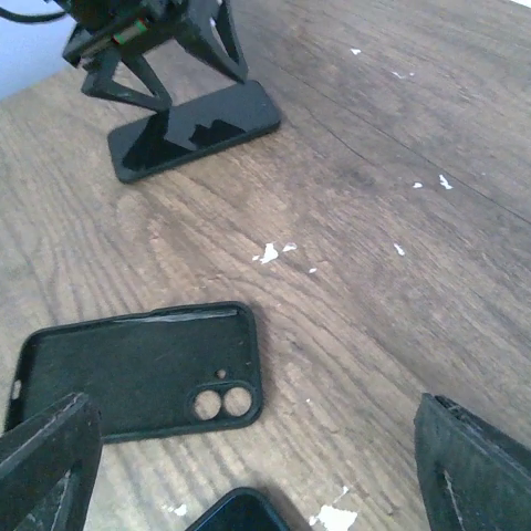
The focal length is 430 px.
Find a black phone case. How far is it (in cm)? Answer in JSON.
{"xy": [143, 365], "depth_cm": 26.4}
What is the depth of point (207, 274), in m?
0.298
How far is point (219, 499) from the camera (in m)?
0.211
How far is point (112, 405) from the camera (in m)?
0.253
